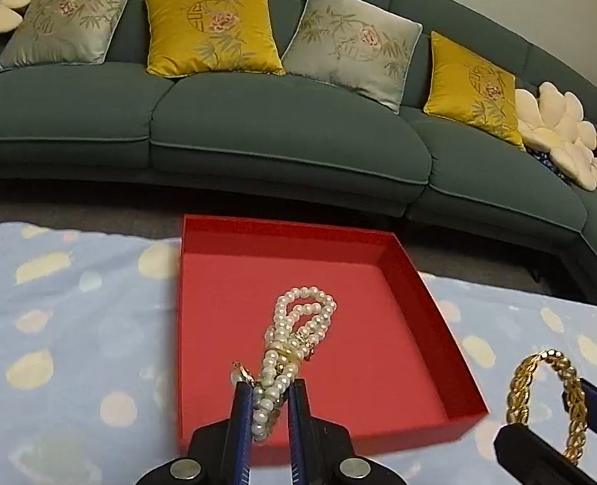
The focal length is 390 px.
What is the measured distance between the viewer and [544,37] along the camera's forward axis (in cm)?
146.2

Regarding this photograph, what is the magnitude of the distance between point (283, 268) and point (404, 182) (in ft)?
2.113

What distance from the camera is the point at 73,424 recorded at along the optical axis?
22.6cm

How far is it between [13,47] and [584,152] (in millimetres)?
2301

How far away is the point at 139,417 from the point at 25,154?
2.767 feet

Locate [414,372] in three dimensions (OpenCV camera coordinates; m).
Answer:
(0.114, 0.123, 0.347)

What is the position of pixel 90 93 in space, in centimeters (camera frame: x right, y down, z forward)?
(-50.8, -39.4, 82.6)

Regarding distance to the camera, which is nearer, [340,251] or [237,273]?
[237,273]

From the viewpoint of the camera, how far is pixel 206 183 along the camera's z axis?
3.096ft

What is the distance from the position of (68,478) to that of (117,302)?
0.564 ft

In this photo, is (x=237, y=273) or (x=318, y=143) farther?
(x=318, y=143)

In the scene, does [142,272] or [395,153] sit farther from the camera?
[395,153]

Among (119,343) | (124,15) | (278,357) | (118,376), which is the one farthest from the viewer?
(124,15)

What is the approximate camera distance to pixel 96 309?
0.317m

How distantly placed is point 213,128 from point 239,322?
624 mm

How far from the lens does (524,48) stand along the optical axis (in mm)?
1424

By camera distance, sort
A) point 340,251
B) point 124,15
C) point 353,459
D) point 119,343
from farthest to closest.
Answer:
point 124,15
point 340,251
point 119,343
point 353,459

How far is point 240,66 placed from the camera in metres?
1.091

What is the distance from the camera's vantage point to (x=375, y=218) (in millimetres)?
1212

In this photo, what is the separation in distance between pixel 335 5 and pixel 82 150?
0.939 m

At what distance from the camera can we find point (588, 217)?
1111 millimetres

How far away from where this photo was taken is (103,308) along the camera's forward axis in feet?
1.047

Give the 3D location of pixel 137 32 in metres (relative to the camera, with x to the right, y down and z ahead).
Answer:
(-0.518, -0.728, 1.086)
